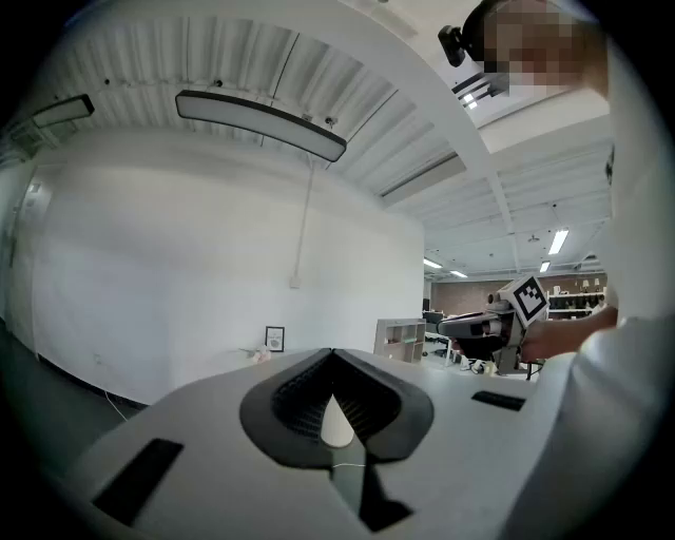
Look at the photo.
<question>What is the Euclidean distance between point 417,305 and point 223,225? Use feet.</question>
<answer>about 8.4 ft</answer>
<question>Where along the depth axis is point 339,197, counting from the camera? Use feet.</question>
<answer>about 5.6 ft</answer>
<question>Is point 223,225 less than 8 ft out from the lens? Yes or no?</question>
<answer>yes</answer>
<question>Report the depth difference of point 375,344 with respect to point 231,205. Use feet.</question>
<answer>about 1.9 ft</answer>
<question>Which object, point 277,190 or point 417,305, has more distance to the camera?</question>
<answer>point 417,305</answer>
